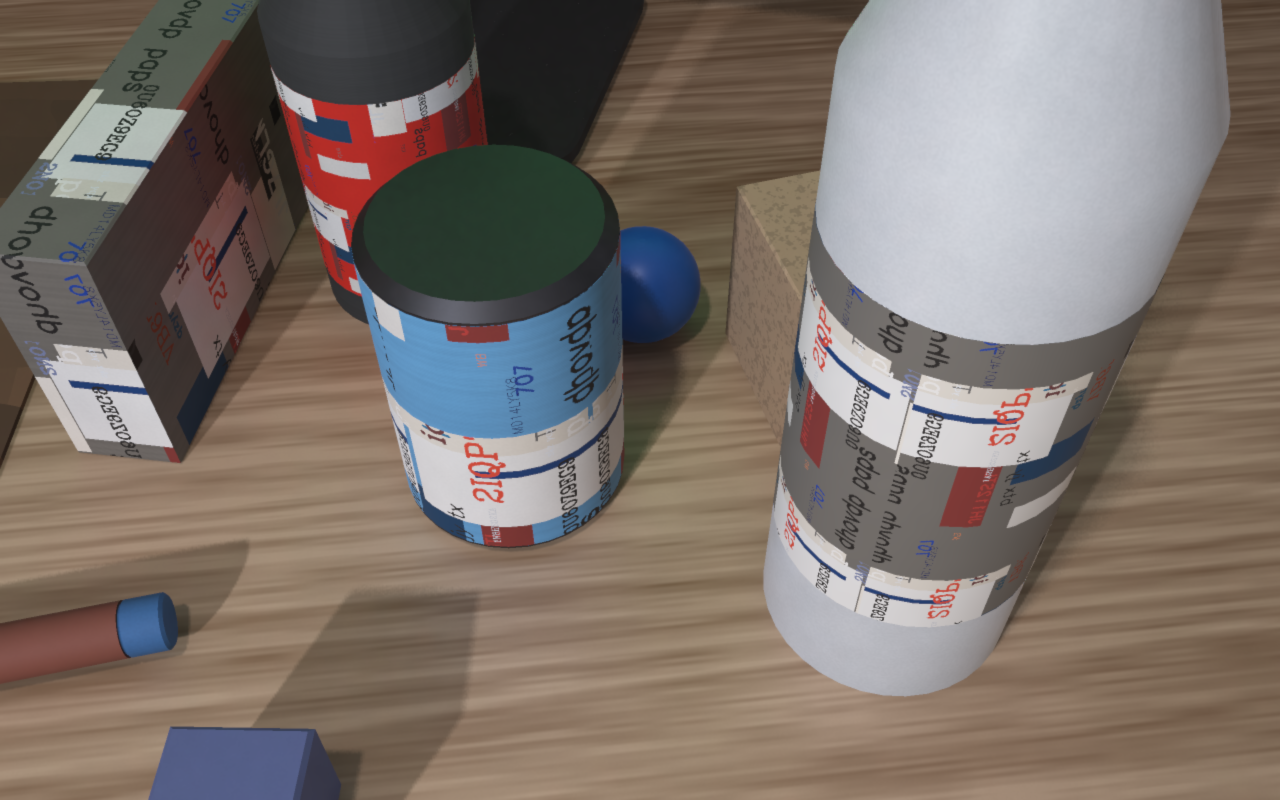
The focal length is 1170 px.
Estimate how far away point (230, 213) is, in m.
0.423
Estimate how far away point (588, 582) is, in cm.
37.3
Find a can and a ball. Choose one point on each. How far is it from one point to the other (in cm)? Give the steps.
Can: at (498, 339), depth ≈ 30.5 cm
Ball: at (656, 284), depth ≈ 41.2 cm
Offset in the image plane ≈ 4.9 cm
Depth offset = 41.2 − 30.5 = 10.7 cm
Distance = √(offset in the image plane² + depth offset²) = √(4.9² + 10.7²) = 11.8 cm
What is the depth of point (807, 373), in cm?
28.2
